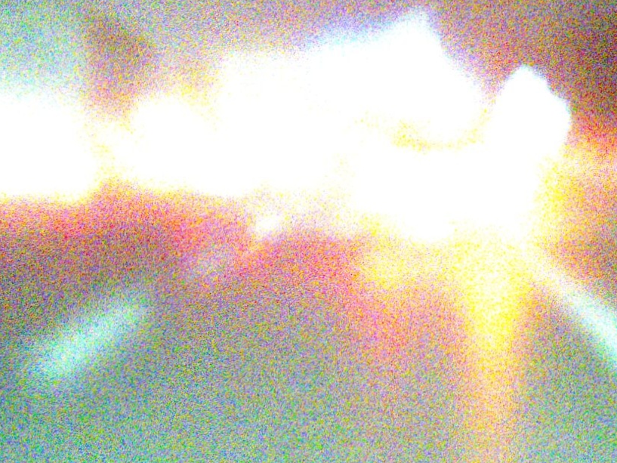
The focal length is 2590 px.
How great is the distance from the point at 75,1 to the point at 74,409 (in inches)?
1556

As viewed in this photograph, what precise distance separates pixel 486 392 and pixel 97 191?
128 feet

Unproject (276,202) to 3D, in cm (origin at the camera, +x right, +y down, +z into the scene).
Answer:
(-71, -62, 5650)

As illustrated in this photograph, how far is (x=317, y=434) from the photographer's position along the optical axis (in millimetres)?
12845

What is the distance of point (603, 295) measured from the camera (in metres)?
23.7

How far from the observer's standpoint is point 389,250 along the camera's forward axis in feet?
99.8

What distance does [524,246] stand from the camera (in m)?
30.5

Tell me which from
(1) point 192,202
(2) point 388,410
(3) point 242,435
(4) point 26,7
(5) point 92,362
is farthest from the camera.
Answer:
(1) point 192,202

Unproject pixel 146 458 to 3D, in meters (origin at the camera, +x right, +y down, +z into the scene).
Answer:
(-0.75, 1.05, 12.11)

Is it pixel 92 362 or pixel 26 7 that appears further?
pixel 26 7

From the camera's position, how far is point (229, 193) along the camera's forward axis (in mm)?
56517

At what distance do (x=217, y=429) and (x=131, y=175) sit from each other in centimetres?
4900

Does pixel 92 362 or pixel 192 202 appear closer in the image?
pixel 92 362

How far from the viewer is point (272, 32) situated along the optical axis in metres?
76.7

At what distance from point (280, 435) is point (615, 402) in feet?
8.61

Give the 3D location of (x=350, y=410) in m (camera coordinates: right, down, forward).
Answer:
(0.23, 0.96, 14.01)

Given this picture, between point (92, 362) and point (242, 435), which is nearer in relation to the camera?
point (242, 435)

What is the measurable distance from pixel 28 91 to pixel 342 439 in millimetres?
41269

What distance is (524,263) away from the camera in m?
30.4

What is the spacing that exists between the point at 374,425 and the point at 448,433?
0.56 metres

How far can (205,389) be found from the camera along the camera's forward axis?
15098 millimetres

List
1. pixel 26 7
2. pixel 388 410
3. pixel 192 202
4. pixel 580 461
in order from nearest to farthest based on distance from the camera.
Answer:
pixel 580 461 → pixel 388 410 → pixel 26 7 → pixel 192 202

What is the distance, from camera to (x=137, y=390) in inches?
581
